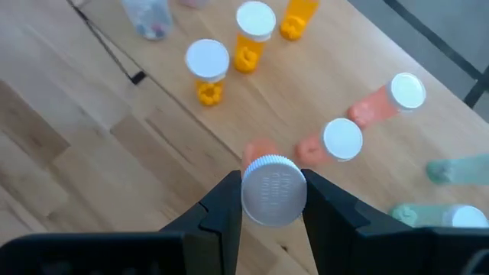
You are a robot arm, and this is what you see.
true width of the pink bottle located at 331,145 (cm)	2
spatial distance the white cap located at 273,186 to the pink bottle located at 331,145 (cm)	7
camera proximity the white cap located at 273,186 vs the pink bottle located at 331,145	white cap
